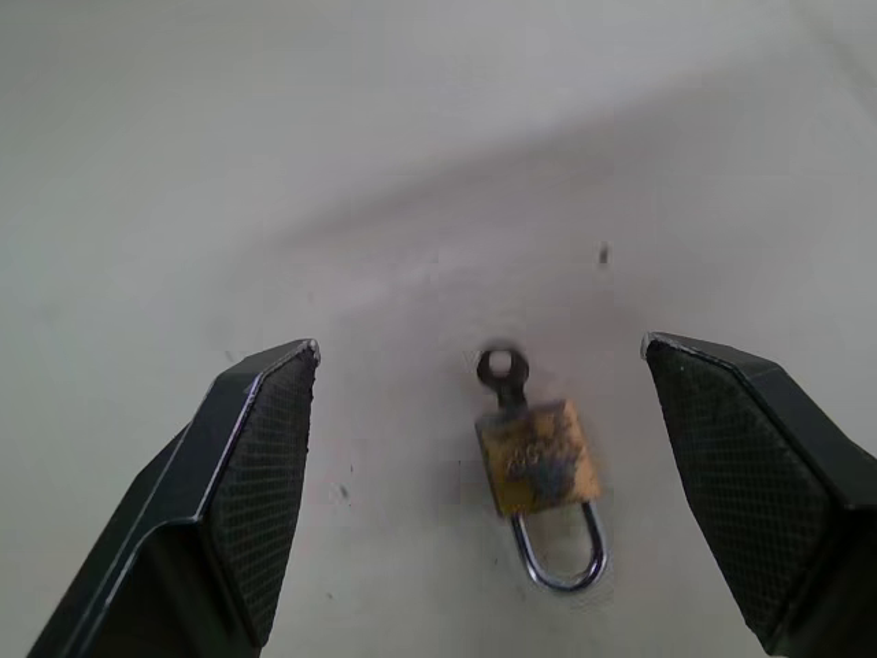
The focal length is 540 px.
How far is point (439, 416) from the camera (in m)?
0.132
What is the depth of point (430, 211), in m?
0.155
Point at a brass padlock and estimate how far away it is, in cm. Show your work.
Location: (535, 446)
Opposite edges: (504, 344), (575, 590)
Span in pixels = √((575 - 504)² + (590 - 344)²) = 256 px
Physical span ≈ 5.8 cm
Depth = focal length · physical span / span in pixels = 540 · 5.8 / 256 = 12.2 cm
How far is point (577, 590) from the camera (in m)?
0.115
